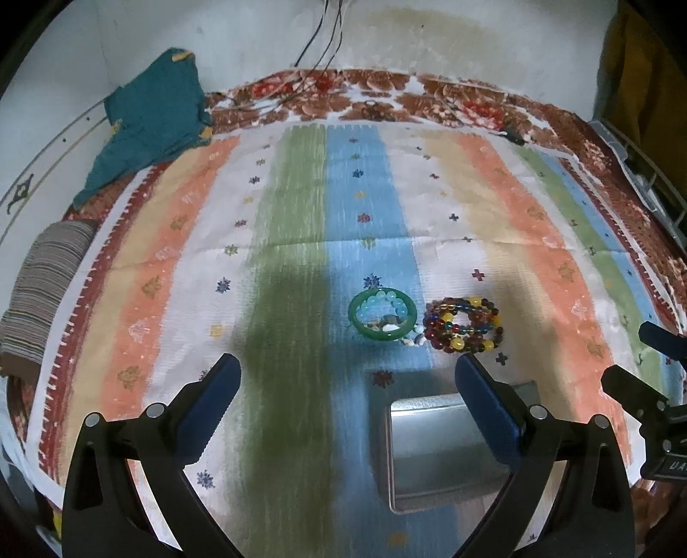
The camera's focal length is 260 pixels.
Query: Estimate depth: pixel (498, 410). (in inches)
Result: 2.7 in
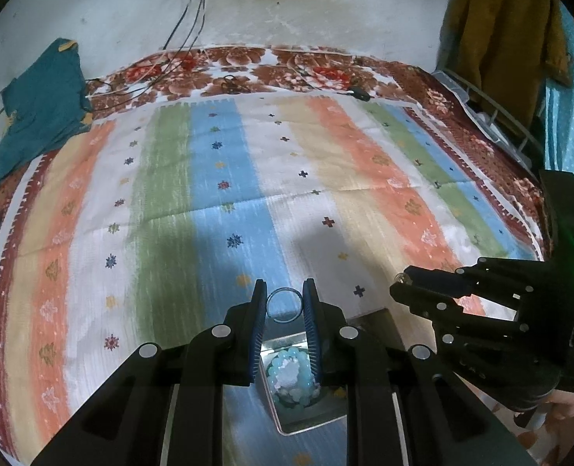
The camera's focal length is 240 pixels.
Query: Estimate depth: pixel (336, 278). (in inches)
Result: 12.3 in
